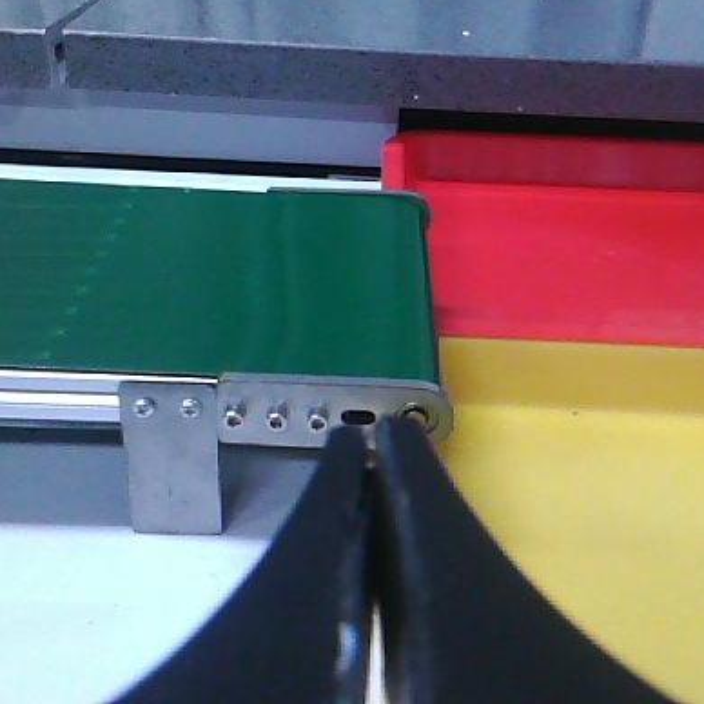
[INFO] end effector centering move for the yellow tray at <703, 505>: 13 centimetres right and 15 centimetres down
[INFO] axial distance tip to the yellow tray at <703, 505>: 20 centimetres
